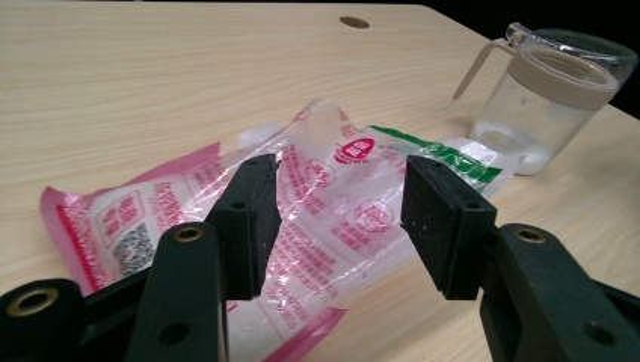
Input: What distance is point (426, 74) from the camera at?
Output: ~43.6 centimeters
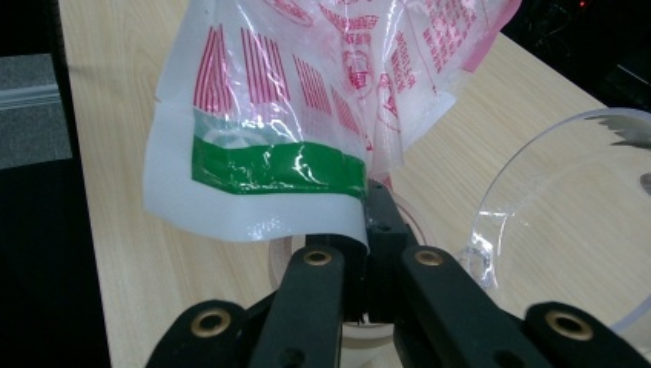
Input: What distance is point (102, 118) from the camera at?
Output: ~30.3 centimeters
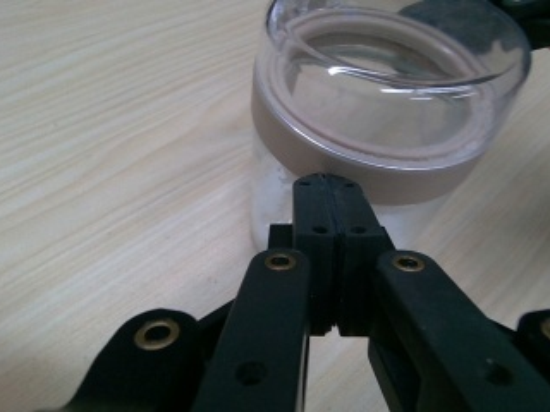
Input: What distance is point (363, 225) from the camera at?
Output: ~8.5 centimeters
